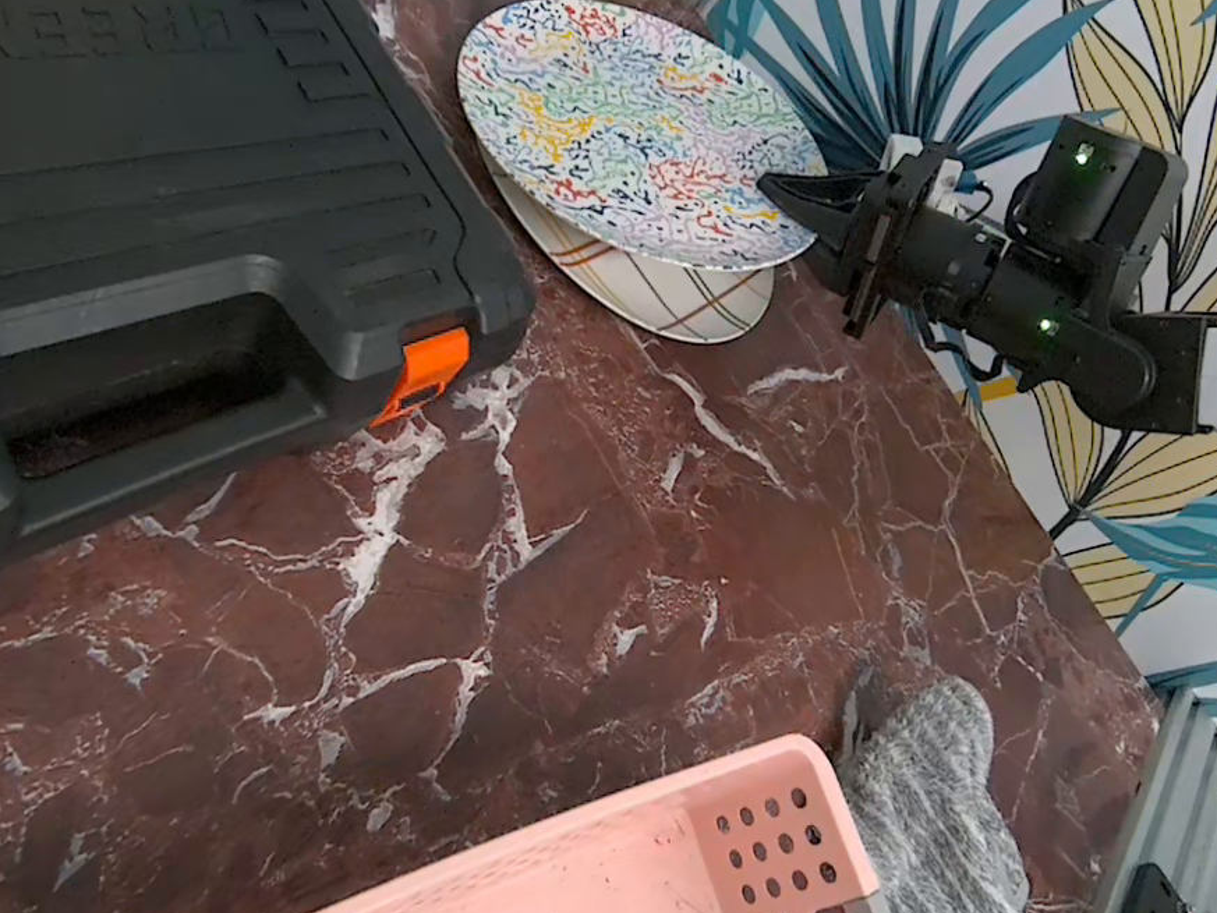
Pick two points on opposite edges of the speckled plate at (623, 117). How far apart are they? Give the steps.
Real size ≈ 20.5 cm
Edge pixels: (460, 56), (754, 183)
Size in pixels = sqrt((754 - 460)^2 + (183 - 56)^2) = 320 px
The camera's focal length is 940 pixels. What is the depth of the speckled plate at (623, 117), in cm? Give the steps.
Depth = focal length * real size / size in pixels = 940 * 20.5 / 320 = 60.2 cm
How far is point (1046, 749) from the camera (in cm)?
64.9
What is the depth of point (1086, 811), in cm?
64.5
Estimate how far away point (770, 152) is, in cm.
65.4
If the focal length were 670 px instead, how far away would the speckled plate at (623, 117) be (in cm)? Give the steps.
Depth = focal length * real size / size in pixels = 670 * 20.5 / 320 = 42.9 cm
